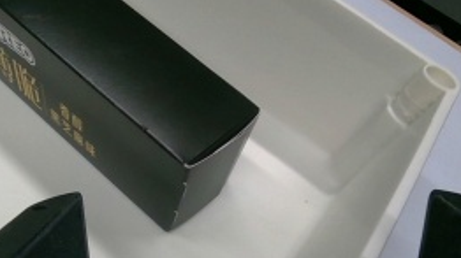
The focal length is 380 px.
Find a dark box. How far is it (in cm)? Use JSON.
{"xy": [139, 106], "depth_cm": 14.6}
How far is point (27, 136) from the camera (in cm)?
19.0
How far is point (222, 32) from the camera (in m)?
0.233
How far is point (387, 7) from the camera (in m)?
0.392
